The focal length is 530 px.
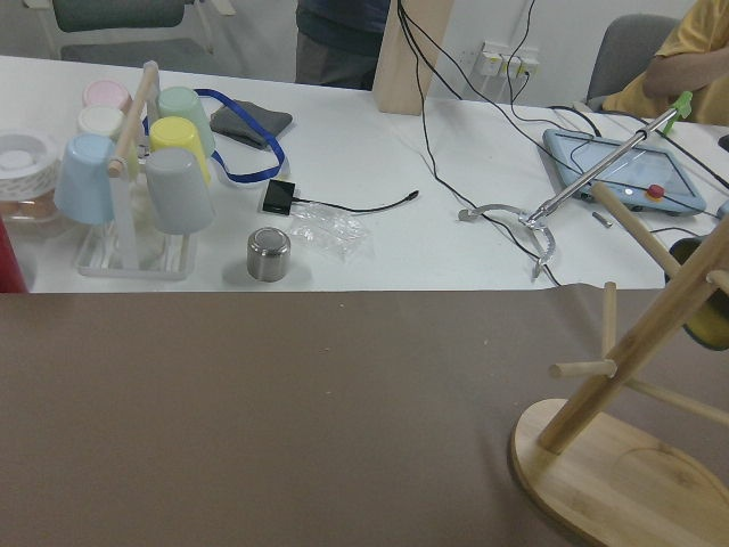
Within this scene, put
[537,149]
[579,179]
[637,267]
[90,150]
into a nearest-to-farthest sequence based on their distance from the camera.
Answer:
[90,150] < [637,267] < [579,179] < [537,149]

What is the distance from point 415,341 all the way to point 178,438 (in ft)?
0.83

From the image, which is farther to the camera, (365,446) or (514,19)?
(514,19)

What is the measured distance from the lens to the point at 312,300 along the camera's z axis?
0.59 m

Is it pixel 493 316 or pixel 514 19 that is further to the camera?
pixel 514 19

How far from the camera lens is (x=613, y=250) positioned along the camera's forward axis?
3.035ft

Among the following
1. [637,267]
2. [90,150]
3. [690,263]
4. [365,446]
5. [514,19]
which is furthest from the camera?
[514,19]

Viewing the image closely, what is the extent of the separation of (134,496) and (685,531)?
45.6 centimetres

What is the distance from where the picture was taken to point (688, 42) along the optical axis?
4.304ft

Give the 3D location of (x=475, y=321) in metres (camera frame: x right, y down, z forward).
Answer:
(0.126, 0.052, 0.603)

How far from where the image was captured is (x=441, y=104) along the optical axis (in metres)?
1.23

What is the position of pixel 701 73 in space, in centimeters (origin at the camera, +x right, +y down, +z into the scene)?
(81.7, -49.4, 128.2)

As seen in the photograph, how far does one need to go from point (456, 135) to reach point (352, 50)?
1.528 ft

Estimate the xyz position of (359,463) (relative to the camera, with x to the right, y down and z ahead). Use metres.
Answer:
(-0.005, 0.161, 0.457)

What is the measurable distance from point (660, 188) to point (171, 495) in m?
0.99

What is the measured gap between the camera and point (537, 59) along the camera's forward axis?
2562 millimetres

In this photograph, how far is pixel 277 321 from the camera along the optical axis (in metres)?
0.56

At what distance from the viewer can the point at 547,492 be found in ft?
1.50

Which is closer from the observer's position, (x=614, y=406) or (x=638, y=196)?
(x=614, y=406)

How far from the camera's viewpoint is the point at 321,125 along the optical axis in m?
1.07

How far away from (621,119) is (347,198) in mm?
810

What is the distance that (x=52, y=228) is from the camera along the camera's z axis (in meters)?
0.72

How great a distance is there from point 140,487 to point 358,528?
17.3 cm
